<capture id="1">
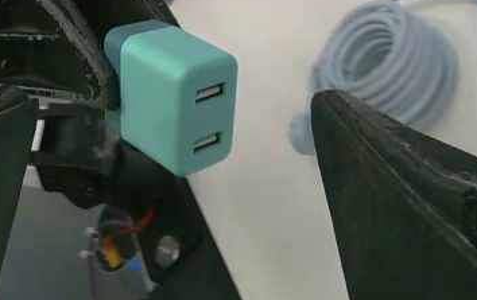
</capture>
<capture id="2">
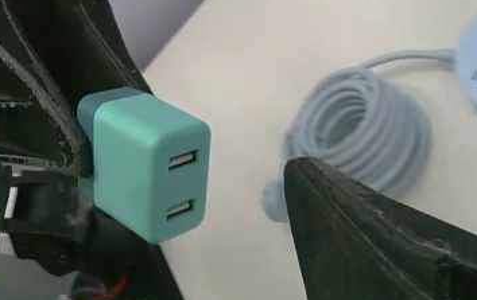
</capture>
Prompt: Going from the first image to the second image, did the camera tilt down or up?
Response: up

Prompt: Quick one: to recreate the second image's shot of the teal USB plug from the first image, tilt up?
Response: yes

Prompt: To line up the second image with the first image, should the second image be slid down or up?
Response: up

